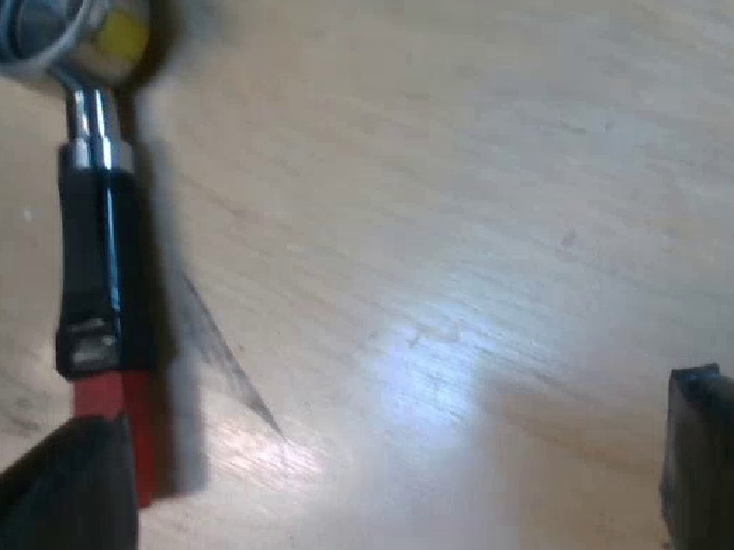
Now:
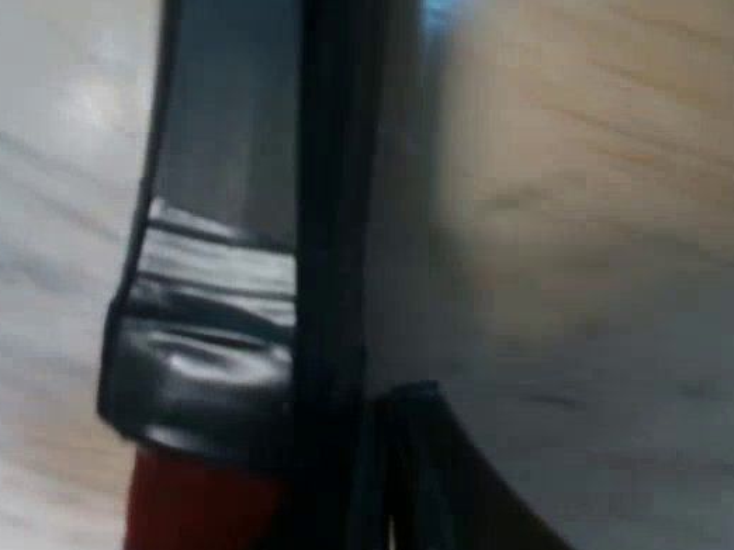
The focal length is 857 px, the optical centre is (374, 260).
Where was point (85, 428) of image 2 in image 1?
out of view
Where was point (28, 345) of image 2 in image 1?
out of view
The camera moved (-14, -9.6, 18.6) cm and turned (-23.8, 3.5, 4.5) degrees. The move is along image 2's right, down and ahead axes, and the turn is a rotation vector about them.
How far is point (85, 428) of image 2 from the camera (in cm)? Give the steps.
Match in image 1: out of view, so can't triangulate
Estimated depth ≈ 13.0 cm
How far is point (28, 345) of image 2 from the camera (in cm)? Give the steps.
Match in image 1: out of view, so can't triangulate
Estimated depth ≈ 12.7 cm
